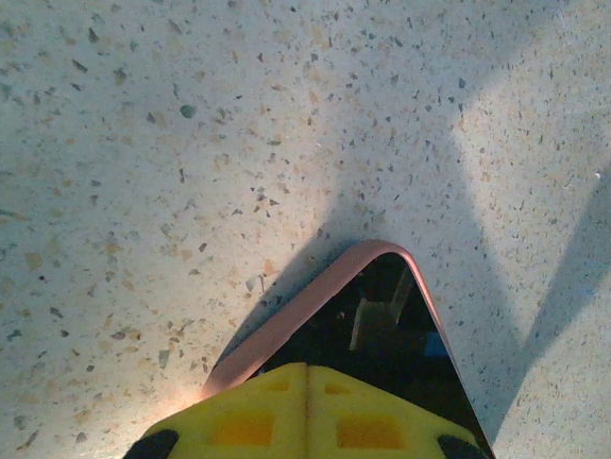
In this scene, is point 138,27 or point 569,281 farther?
point 569,281

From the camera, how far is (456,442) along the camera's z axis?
0.06 m

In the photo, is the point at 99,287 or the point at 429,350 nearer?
the point at 99,287

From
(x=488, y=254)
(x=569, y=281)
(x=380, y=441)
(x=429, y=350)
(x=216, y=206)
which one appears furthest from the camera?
(x=569, y=281)

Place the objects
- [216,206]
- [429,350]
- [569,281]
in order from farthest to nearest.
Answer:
[569,281] > [429,350] > [216,206]

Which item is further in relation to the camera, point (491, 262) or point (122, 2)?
point (491, 262)

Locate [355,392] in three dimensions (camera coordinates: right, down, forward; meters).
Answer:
(0.009, 0.030, 0.076)

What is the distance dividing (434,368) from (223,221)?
0.09 metres

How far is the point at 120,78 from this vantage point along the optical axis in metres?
0.09

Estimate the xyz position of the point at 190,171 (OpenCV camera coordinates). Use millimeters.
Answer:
(-27, -13, 96)

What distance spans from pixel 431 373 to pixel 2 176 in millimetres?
131

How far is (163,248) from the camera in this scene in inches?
3.67

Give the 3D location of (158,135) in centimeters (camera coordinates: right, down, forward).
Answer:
(-3.2, -2.1, 9.1)

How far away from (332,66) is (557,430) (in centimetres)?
26.4

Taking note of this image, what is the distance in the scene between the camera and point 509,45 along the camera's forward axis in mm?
176

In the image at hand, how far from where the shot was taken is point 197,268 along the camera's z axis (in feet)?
0.32

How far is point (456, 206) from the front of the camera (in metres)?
0.16

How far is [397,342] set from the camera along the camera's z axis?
4.98 inches

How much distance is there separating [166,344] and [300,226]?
0.05 m

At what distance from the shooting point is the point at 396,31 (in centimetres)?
13.3

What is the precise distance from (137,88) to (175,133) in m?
0.01

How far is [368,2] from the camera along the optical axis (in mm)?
125

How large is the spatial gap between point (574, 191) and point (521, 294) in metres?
0.08
